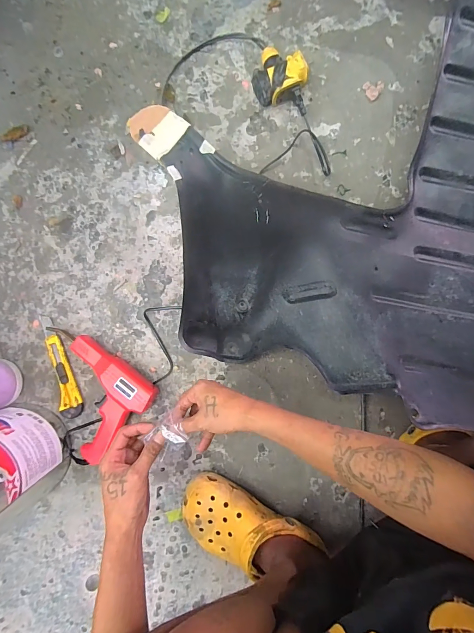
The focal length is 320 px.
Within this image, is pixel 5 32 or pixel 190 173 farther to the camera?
pixel 5 32

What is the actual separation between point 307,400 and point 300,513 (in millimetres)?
193

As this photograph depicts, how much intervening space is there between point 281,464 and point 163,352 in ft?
0.939

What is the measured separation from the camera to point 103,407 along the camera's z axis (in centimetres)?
52.7

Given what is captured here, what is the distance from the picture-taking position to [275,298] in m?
0.532

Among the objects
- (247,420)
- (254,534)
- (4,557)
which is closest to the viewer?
(247,420)

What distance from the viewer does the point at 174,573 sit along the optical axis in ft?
1.830

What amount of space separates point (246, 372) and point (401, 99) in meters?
0.562

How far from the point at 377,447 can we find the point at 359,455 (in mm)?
21

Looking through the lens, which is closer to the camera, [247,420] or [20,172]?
[247,420]

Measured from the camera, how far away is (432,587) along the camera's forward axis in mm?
272

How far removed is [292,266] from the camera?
49.7 centimetres

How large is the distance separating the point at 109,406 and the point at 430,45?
32.97 inches

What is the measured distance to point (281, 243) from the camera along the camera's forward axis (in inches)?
18.81

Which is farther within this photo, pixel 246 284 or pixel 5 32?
pixel 5 32

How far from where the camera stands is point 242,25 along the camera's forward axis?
0.576 meters

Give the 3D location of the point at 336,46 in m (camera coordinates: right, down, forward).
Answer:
(0.180, -0.485, 0.581)

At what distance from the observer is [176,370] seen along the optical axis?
22.42 inches

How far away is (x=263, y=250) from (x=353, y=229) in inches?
5.36

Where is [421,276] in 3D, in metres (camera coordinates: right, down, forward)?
(0.279, -0.060, 0.489)

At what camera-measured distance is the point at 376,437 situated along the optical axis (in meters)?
0.336

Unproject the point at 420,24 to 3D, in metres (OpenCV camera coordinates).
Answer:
(0.328, -0.522, 0.579)

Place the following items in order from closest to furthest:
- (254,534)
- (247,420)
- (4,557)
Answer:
1. (247,420)
2. (254,534)
3. (4,557)
